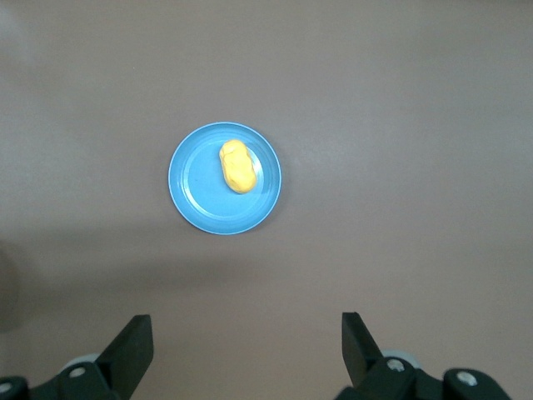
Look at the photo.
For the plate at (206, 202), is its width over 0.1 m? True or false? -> true
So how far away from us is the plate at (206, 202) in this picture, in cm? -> 58.0 cm
